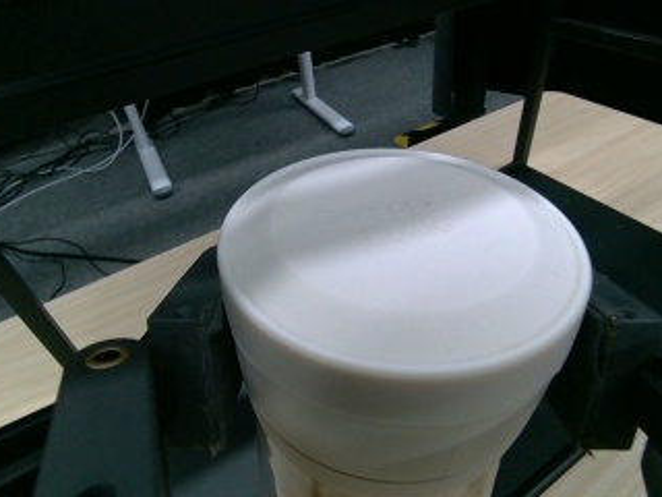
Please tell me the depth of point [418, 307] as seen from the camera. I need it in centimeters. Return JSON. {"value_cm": 6.1}
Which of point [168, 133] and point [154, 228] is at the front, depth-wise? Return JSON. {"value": "point [154, 228]"}
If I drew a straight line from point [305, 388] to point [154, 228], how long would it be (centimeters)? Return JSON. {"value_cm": 148.1}
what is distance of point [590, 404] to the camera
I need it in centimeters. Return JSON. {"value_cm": 7.3}
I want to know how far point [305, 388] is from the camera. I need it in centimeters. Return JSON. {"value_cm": 6.0}
